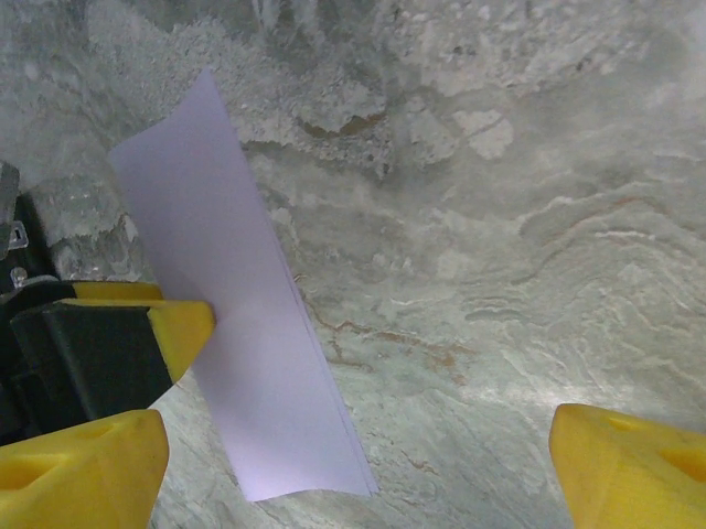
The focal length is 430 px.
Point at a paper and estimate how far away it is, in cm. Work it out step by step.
Pixel: (188, 182)
Edge pixels: (162, 121), (309, 489)
Span in pixels = sqrt((309 - 162)^2 + (489 - 121)^2) = 396 px
Actual span ≈ 20.4 cm
Depth = focal length * actual span / span in pixels = 430 * 20.4 / 396 = 22.2 cm
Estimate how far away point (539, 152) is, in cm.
10.3
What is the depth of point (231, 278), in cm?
21.6
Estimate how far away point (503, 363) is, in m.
0.125
